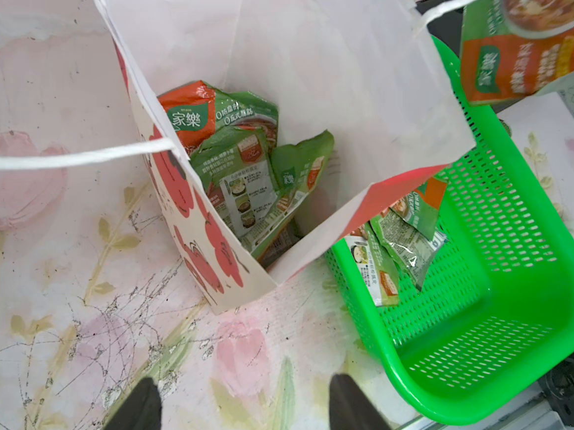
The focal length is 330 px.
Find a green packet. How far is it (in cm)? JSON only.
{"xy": [404, 241], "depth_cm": 37.4}
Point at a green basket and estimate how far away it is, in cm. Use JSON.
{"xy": [503, 311], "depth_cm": 40.1}
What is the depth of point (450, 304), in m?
0.417
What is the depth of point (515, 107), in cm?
55.8
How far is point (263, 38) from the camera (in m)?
0.287
